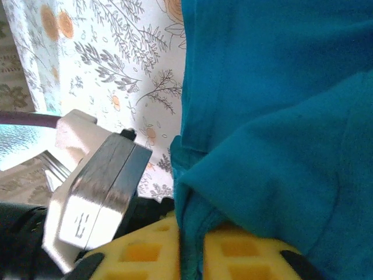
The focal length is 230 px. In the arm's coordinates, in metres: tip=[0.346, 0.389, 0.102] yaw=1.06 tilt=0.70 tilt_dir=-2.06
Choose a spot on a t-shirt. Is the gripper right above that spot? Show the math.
T-shirt: pixel (280, 87)
Where the gripper would land: (271, 148)
Gap right in the image ≈ 0.004 m
Gap up in the image ≈ 0.044 m
Image right, in the arm's axes = (cos(yaw), sin(yaw)) = (cos(1.06), sin(1.06)) = (0.489, 0.872)
Image up, in the arm's axes = (-sin(yaw), cos(yaw)) = (-0.872, 0.489)
Move = gap right · image right + gap up · image up = 0.004 · (0.489, 0.872) + 0.044 · (-0.872, 0.489) = (-0.036, 0.025) m
Target = tip + move = (0.346, 0.389) + (-0.036, 0.025) = (0.310, 0.414) m
Length of the move = √((-0.036)² + 0.025²) = 0.044 m
Lined up (within 0.02 m)? 0.044 ≥ 0.02, so no
